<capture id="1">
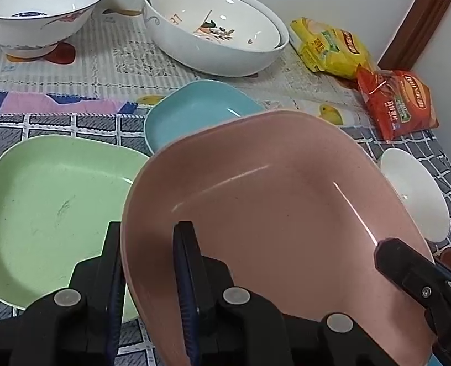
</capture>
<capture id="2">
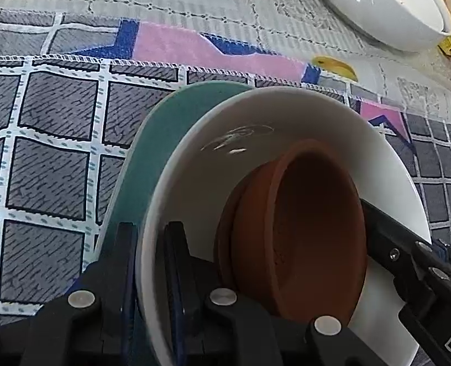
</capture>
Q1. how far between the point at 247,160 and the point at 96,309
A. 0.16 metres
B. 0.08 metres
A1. B. 0.08 metres

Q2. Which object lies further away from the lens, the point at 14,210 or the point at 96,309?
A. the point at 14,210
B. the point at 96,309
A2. A. the point at 14,210

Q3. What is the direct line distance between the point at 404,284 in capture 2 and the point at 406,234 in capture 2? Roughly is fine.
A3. 0.02 metres

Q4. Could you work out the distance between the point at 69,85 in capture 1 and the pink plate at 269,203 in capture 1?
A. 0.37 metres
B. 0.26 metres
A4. B. 0.26 metres

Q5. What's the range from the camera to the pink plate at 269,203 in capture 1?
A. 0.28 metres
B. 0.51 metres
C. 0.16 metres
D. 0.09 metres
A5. C. 0.16 metres

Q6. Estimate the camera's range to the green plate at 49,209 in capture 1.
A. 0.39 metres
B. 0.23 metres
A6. B. 0.23 metres

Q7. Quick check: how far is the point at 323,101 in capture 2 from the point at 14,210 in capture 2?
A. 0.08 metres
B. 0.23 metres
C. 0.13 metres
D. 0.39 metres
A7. C. 0.13 metres

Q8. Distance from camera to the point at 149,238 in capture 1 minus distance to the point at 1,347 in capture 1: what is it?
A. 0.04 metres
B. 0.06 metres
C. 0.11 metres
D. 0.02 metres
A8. B. 0.06 metres

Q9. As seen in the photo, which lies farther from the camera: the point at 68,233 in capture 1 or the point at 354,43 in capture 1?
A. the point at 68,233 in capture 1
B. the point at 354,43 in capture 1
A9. B. the point at 354,43 in capture 1

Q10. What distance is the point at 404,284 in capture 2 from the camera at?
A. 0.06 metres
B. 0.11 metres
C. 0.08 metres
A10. B. 0.11 metres

